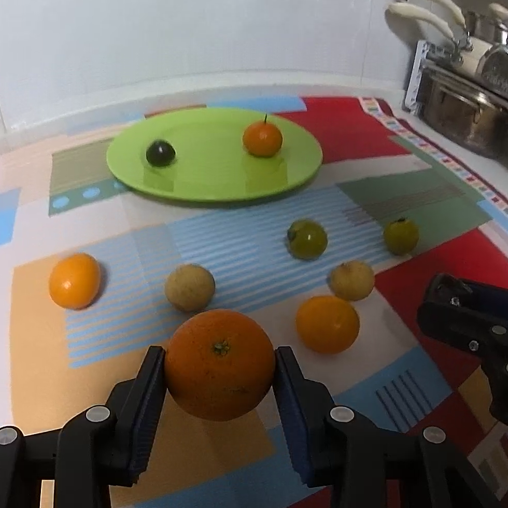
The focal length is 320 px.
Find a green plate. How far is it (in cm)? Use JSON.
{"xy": [212, 166], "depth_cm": 30.0}
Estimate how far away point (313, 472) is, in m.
0.06
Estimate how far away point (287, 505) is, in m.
0.11
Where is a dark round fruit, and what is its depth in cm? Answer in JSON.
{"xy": [160, 154], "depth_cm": 28.3}
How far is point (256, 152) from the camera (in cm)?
30.3
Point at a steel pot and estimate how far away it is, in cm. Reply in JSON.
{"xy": [460, 112], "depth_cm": 38.7}
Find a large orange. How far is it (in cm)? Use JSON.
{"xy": [221, 355], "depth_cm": 9.7}
